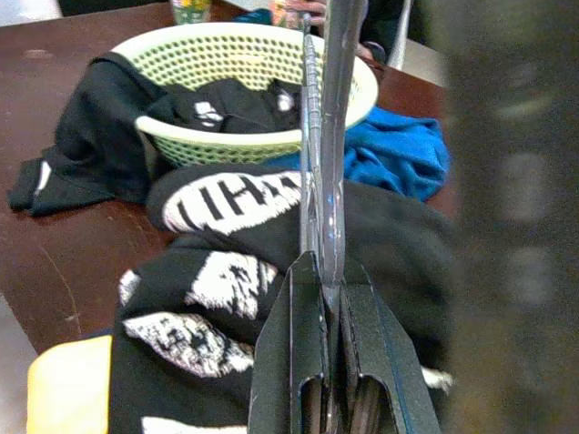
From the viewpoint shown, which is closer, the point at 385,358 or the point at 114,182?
the point at 385,358

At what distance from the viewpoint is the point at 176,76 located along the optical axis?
0.493 metres

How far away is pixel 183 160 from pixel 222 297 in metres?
0.192

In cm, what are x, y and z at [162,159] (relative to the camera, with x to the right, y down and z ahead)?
(-12.3, -5.6, 35.8)

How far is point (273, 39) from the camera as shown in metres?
0.501

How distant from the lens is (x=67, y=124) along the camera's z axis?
0.366 m

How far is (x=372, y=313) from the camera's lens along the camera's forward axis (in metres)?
0.077

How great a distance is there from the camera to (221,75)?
1.715ft

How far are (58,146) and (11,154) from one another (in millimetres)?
63

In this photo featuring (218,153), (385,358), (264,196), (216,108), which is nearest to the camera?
(385,358)

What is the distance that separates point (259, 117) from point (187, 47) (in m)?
0.141

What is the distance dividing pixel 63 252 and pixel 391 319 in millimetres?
341

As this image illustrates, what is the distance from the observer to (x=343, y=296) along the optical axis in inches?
3.17

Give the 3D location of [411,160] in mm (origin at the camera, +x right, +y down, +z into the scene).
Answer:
(126, -59, 382)

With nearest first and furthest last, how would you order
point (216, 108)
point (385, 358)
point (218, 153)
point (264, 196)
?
point (385, 358) → point (264, 196) → point (218, 153) → point (216, 108)

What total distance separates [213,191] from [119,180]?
171 millimetres

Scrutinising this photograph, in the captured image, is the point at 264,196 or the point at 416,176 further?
the point at 416,176

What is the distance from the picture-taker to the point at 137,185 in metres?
0.367

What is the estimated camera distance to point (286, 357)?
6.9 cm

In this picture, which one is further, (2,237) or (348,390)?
(2,237)

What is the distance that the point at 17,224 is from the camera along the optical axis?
13.77 inches

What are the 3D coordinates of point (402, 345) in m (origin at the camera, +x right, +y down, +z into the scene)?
(0.022, 0.025, 0.072)

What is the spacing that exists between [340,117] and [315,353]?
0.046 meters
